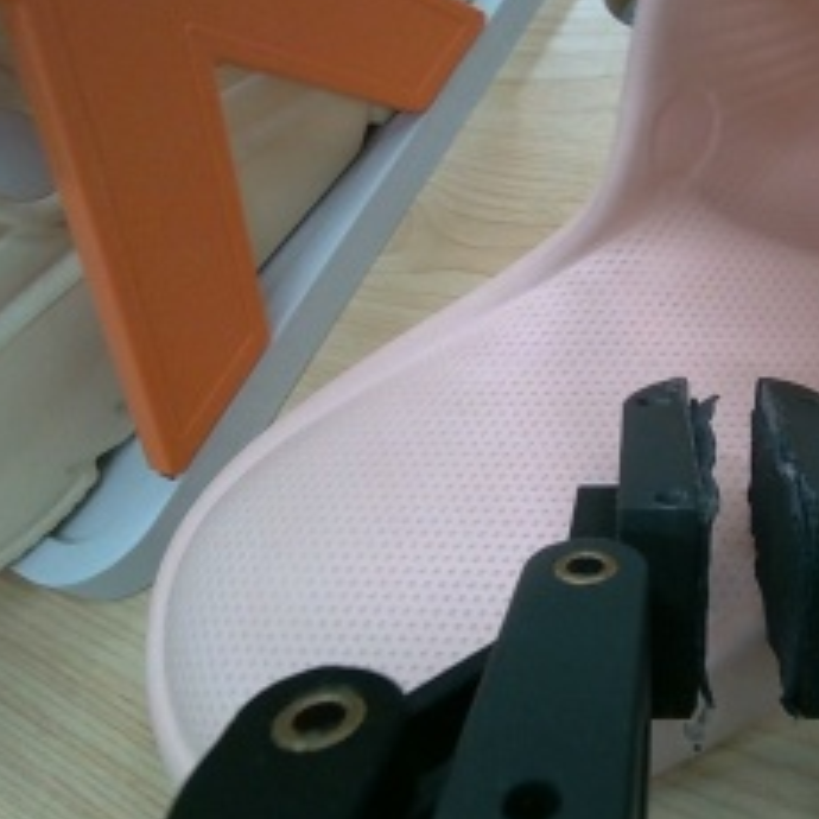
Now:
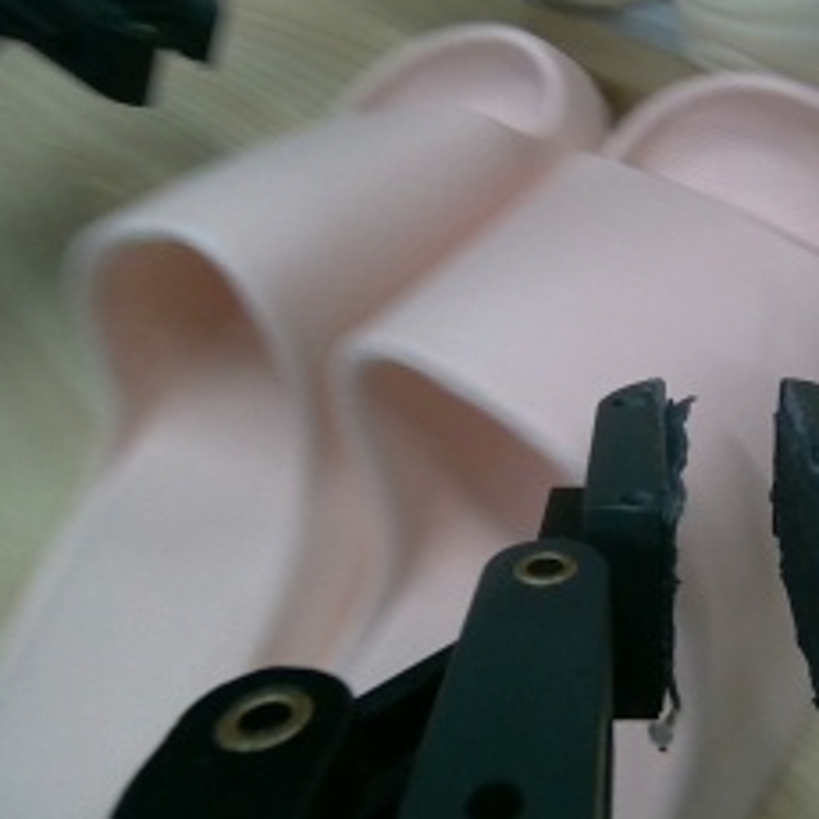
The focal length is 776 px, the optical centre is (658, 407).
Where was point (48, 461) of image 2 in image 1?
out of view
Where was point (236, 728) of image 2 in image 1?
on the gripper
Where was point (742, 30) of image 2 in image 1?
out of view
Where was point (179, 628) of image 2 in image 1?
out of view
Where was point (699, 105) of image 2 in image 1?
out of view
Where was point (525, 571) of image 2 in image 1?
on the gripper
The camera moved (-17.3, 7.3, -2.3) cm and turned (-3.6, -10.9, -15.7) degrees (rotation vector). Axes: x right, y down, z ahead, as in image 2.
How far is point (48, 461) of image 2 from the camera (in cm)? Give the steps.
Match in image 1: out of view, so can't triangulate
Depth ≈ 26.3 cm
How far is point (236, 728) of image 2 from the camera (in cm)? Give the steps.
Match in image 1: it moves with the camera, so can't triangulate
Depth ≈ 5.8 cm
